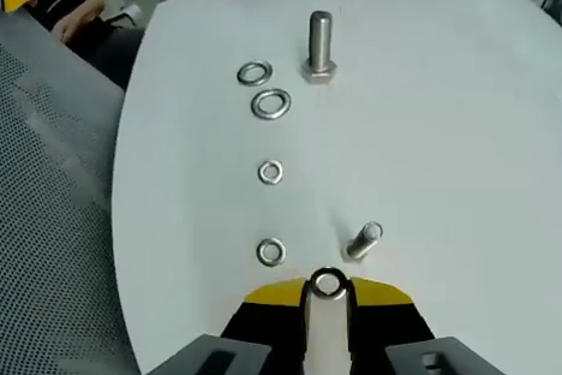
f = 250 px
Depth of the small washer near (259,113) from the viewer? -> 21 cm.
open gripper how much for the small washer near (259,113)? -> 4 cm.
